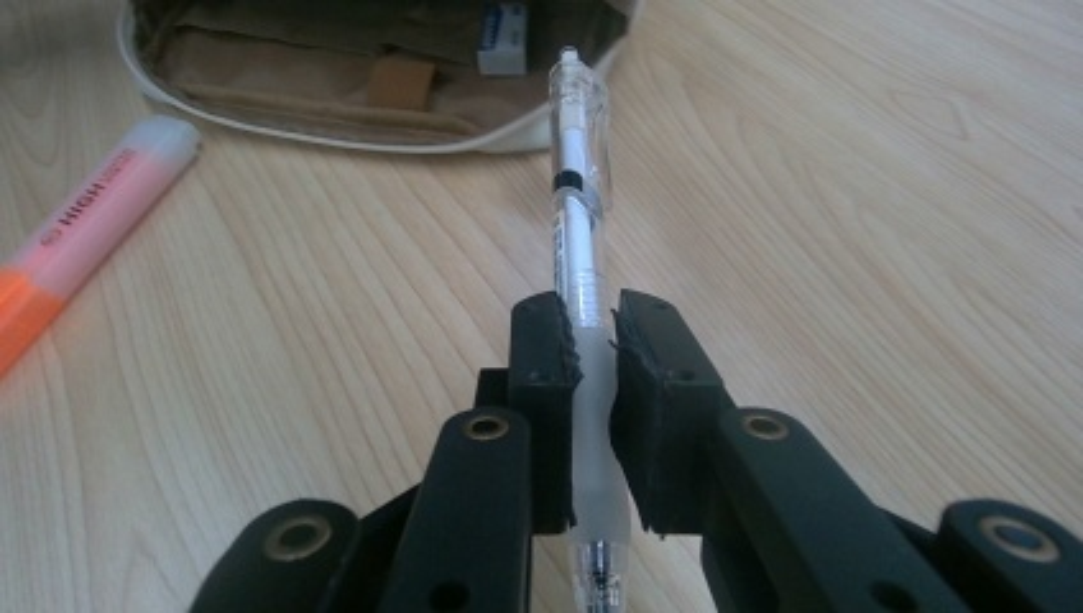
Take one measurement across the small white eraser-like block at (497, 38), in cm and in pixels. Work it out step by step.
Actual span ≈ 1.7 cm
Edges: (481, 38), (525, 40)
Span in pixels = √((525 − 481)² + (40 − 38)²) = 44 px
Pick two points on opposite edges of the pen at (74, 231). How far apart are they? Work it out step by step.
Actual span ≈ 2.1 cm
Edges: (55, 215), (103, 256)
Span in pixels = √((103 − 55)² + (256 − 215)²) = 63 px
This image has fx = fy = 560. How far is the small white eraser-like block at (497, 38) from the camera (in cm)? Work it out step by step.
Distance = focal length × actual span ÷ span in pixels = 560 × 1.7 ÷ 44 = 21.6 cm
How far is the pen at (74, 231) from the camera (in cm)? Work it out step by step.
Distance = focal length × actual span ÷ span in pixels = 560 × 2.1 ÷ 63 = 18.7 cm
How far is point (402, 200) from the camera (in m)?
0.20
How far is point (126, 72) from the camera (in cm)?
26.3
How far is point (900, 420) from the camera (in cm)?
14.4
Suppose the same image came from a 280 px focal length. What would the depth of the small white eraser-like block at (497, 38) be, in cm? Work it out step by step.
Distance = focal length × actual span ÷ span in pixels = 280 × 1.7 ÷ 44 = 10.8 cm
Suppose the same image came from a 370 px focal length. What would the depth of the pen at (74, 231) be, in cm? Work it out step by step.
Distance = focal length × actual span ÷ span in pixels = 370 × 2.1 ÷ 63 = 12.3 cm
